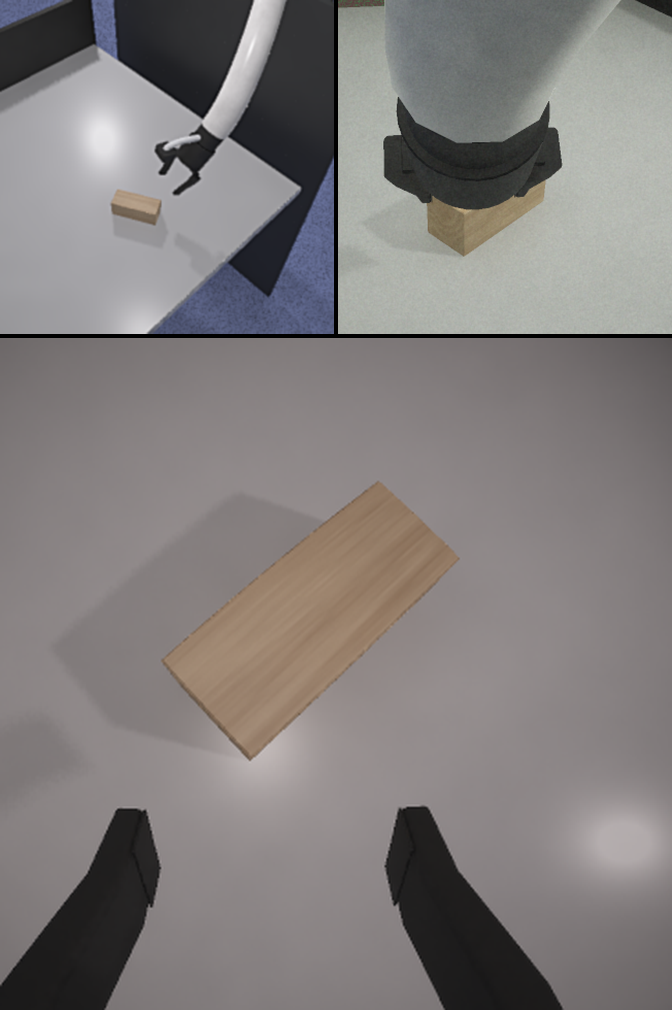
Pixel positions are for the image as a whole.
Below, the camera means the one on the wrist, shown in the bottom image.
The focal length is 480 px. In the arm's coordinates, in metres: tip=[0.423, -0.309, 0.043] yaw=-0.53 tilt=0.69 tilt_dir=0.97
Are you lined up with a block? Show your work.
Block: pixel (308, 619)
Where the gripper would land if it went straight down: (260, 811)
Error right in the picture ≈ 0.017 m
Error up in the picture ≈ 0.075 m
Picture right, in the arm's axes = (cos(yaw), sin(yaw)) = (cos(-0.53), sin(-0.53)) = (0.863, -0.506)
Picture up, in the arm's axes = (-sin(yaw), cos(yaw)) = (0.506, 0.863)
Move = error right × picture right + error up × picture up = 0.017 × (0.863, -0.506) + 0.075 × (0.506, 0.863) = (0.053, 0.056) m
New position = tip + move = (0.423, -0.309) + (0.053, 0.056) = (0.476, -0.253) m
Distance to move = √(0.053² + 0.056²) = 0.077 m
Lined up (within 0.02 m)? 0.077 ≥ 0.02, so no
